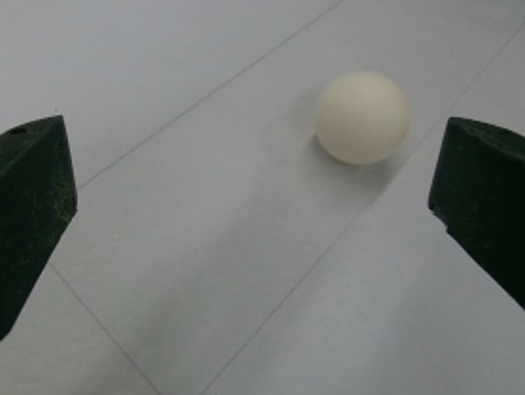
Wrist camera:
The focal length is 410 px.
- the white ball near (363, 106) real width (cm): 3.6
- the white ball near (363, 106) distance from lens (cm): 16.4
